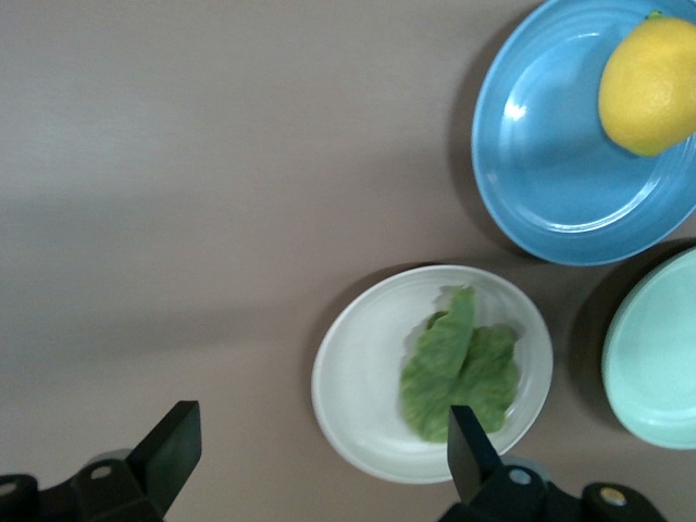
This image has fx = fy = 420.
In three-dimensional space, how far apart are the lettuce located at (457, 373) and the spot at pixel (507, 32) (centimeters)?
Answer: Around 25.9 centimeters.
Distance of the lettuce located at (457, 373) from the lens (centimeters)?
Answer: Roughly 34.1 centimeters.
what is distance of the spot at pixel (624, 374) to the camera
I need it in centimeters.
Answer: Estimated at 37.2 centimeters.
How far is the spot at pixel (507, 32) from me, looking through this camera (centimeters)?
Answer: Approximately 29.8 centimeters.
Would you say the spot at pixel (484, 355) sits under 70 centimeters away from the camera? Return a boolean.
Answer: true
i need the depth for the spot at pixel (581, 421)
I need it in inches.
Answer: 15.6 inches from the camera.
